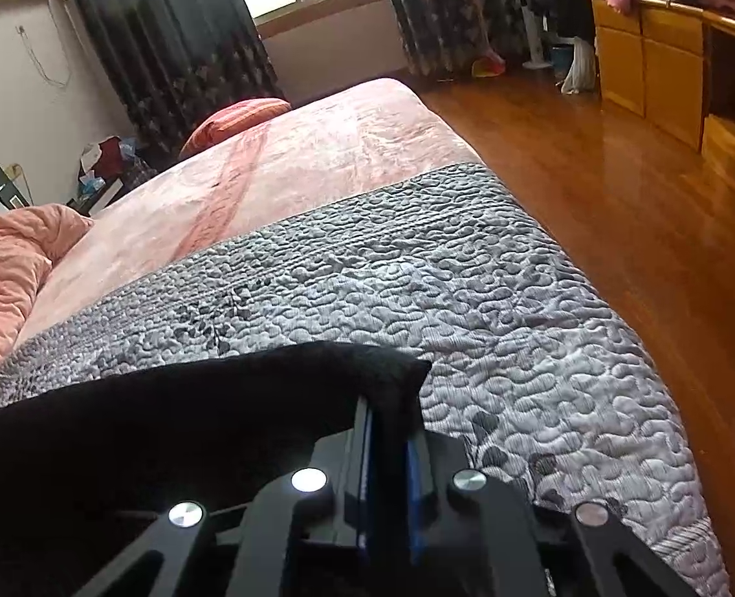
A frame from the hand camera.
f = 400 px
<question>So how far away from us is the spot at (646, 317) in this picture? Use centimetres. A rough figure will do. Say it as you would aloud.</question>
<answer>Eighty-five centimetres.</answer>
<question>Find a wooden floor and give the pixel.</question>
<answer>(710, 246)</answer>
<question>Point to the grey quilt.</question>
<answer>(451, 298)</answer>
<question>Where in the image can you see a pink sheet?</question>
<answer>(296, 162)</answer>
